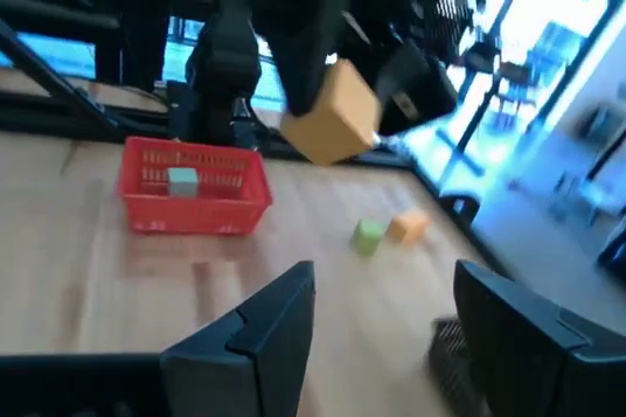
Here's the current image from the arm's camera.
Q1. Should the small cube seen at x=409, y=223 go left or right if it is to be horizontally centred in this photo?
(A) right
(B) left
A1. B

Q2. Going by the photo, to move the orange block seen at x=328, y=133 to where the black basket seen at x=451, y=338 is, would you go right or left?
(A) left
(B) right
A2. B

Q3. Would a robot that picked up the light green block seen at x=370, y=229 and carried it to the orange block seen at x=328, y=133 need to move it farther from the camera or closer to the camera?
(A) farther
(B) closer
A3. B

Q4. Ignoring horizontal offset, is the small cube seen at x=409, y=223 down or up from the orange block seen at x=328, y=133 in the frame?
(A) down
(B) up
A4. A

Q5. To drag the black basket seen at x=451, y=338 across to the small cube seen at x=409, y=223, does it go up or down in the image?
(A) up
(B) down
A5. A

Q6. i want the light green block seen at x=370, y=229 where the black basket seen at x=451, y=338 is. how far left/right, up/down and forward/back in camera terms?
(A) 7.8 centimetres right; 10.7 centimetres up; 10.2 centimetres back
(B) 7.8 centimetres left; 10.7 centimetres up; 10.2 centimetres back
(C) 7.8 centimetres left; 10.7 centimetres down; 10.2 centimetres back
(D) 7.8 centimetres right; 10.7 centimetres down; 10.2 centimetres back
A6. D

